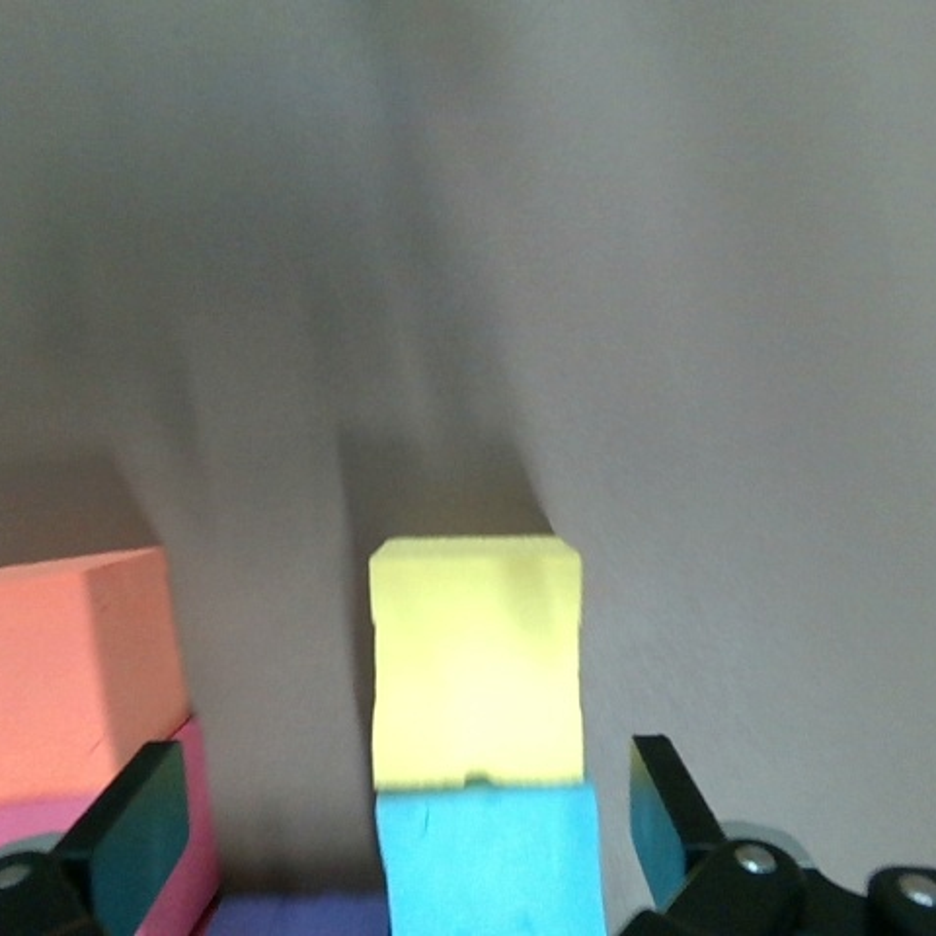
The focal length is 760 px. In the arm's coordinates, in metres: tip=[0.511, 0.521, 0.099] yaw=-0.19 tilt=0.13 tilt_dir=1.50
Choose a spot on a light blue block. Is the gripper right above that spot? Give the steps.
Light blue block: at (482, 858)
Spot straight below the gripper: (420, 691)
Gap right in the picture ≈ 0.017 m
Gap up in the picture ≈ -0.044 m
Picture right, in the arm's axes = (cos(yaw), sin(yaw)) = (cos(-0.19), sin(-0.19)) = (0.982, -0.189)
Picture up, in the arm's axes = (-sin(yaw), cos(yaw)) = (0.189, 0.982)
Move = gap right × picture right + gap up × picture up = 0.017 × (0.982, -0.189) + (-0.044) × (0.189, 0.982) = (0.008, -0.046) m
Target = tip + move = (0.511, 0.521) + (0.008, -0.046) = (0.519, 0.475) m
Distance to move = √(0.008² + (-0.046)²) = 0.047 m
Lined up (within 0.02 m)? 0.047 ≥ 0.02, so no
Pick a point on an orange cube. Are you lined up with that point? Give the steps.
Orange cube: at (32, 673)
Spot straight below the gripper: (420, 691)
Gap right in the picture ≈ -0.105 m
Gap up in the picture ≈ 0.006 m
Picture right, in the arm's axes = (cos(yaw), sin(yaw)) = (cos(-0.19), sin(-0.19)) = (0.982, -0.189)
Picture up, in the arm's axes = (-sin(yaw), cos(yaw)) = (0.189, 0.982)
Move = gap right × picture right + gap up × picture up = -0.105 × (0.982, -0.189) + 0.006 × (0.189, 0.982) = (-0.102, 0.026) m
Target = tip + move = (0.511, 0.521) + (-0.102, 0.026) = (0.409, 0.547) m
Distance to move = √((-0.102)² + 0.026²) = 0.105 m
Lined up (within 0.02 m)? 0.105 ≥ 0.02, so no
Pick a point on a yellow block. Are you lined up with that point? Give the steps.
Yellow block: at (478, 615)
Spot straight below the gripper: (420, 691)
Gap right in the picture ≈ 0.016 m
Gap up in the picture ≈ 0.021 m
Picture right, in the arm's axes = (cos(yaw), sin(yaw)) = (cos(-0.19), sin(-0.19)) = (0.982, -0.189)
Picture up, in the arm's axes = (-sin(yaw), cos(yaw)) = (0.189, 0.982)
Move = gap right × picture right + gap up × picture up = 0.016 × (0.982, -0.189) + 0.021 × (0.189, 0.982) = (0.020, 0.018) m
Target = tip + move = (0.511, 0.521) + (0.020, 0.018) = (0.531, 0.539) m
Distance to move = √(0.020² + 0.018²) = 0.027 m
Lined up (within 0.02 m)? 0.027 ≥ 0.02, so no
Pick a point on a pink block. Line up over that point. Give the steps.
Pink block: at (188, 896)
Spot straight below the gripper: (420, 691)
Gap right in the picture ≈ -0.077 m
Gap up in the picture ≈ -0.075 m
Picture right, in the arm's axes = (cos(yaw), sin(yaw)) = (cos(-0.19), sin(-0.19)) = (0.982, -0.189)
Picture up, in the arm's axes = (-sin(yaw), cos(yaw)) = (0.189, 0.982)
Move = gap right × picture right + gap up × picture up = -0.077 × (0.982, -0.189) + (-0.075) × (0.189, 0.982) = (-0.090, -0.059) m
Target = tip + move = (0.511, 0.521) + (-0.090, -0.059) = (0.421, 0.462) m
Distance to move = √((-0.090)² + (-0.059)²) = 0.108 m
Lined up already (within 0.02 m)? 0.108 ≥ 0.02, so no
